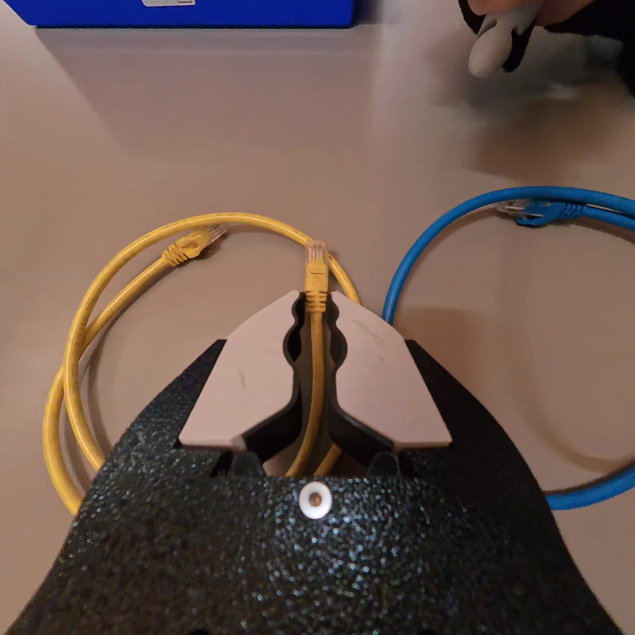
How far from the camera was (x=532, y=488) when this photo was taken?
0.179 feet

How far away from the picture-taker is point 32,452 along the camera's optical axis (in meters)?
0.15

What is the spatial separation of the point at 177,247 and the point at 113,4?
0.20 m

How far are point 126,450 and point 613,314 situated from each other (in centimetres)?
22.0

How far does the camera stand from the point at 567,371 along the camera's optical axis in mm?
138

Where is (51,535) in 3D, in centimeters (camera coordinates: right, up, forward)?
(-13.8, -11.3, 13.8)

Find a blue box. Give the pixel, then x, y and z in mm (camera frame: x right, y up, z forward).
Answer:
[178, 14], at (-103, 225, 198)

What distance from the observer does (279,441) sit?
0.07 meters

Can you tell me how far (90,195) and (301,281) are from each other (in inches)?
6.25

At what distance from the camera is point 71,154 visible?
0.621 feet

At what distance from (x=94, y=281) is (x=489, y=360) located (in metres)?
0.22

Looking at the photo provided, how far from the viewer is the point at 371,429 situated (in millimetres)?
65

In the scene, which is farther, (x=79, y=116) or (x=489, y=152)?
(x=79, y=116)

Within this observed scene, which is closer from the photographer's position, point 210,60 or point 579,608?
point 579,608

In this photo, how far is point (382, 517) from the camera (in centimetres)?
4.7

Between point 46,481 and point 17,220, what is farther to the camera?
point 17,220

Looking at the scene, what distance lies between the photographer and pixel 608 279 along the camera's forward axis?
146 millimetres

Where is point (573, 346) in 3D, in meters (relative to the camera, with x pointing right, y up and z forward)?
(0.135, -0.015, 0.140)

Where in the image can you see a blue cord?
(405, 268)

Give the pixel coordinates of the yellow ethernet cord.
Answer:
[103, 309]
